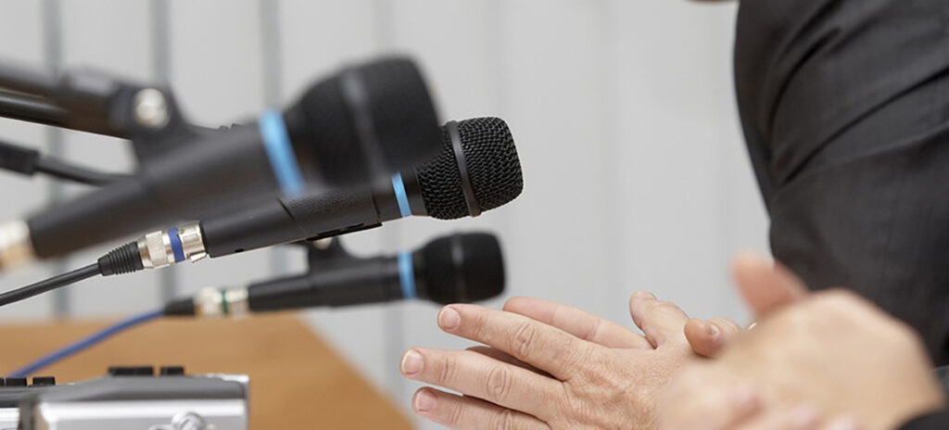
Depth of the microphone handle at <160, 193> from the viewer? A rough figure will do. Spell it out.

Sixty-three centimetres.

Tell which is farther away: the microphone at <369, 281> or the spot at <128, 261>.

The microphone at <369, 281>.

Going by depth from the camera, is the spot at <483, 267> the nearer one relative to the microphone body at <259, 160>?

No.

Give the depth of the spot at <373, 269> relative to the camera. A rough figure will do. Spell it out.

One hundred seven centimetres.

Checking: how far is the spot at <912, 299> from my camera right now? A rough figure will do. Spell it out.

One hundred three centimetres.

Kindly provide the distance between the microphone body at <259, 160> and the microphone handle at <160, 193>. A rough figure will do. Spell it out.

Four centimetres.

